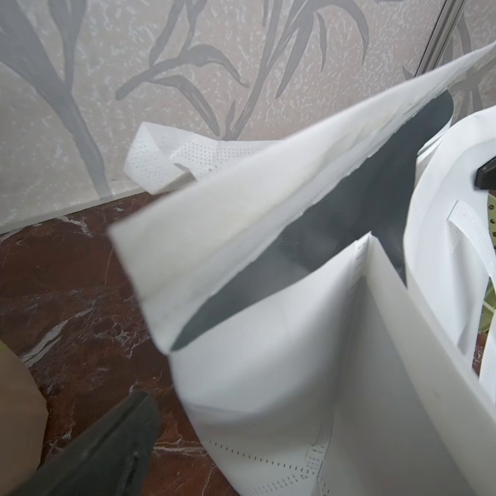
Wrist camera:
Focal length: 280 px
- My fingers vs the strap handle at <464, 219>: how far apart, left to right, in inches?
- right: 5.0in
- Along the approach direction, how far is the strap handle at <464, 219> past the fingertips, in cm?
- approx. 12.2cm
